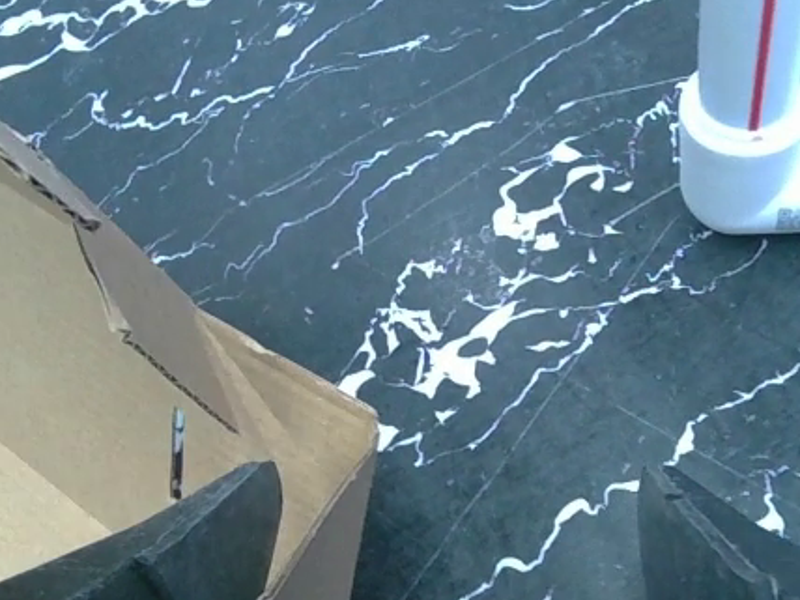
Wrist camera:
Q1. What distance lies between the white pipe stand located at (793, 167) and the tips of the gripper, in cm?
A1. Approximately 12.7cm.

